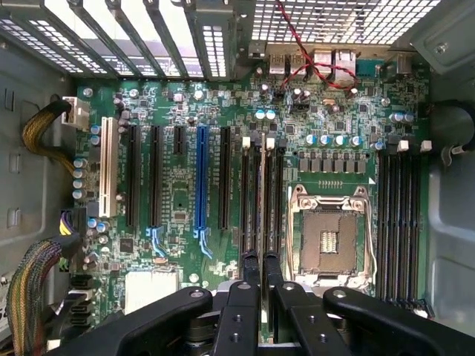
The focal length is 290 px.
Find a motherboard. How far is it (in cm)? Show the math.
Position in the image: (197, 173)
Opposite edges: (75, 203), (427, 175)
Apparent span = √((427 - 75)² + (203 - 175)²) = 353 px
Real span ≈ 32.0 cm
Depth = focal length × real span / apparent span = 290 × 32.0 / 353 = 26.3 cm
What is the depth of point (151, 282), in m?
0.254
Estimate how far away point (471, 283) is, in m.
0.215
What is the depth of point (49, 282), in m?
0.247
